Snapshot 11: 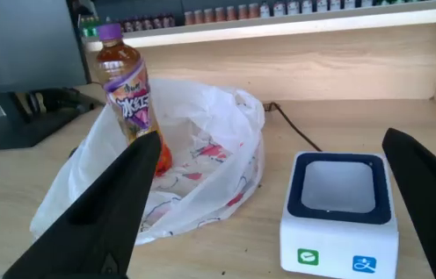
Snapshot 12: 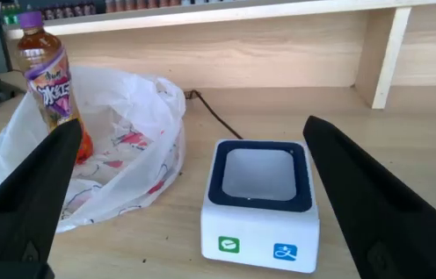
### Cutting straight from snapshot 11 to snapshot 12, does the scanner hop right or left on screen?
left

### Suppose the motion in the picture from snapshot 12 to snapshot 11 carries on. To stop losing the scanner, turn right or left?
right

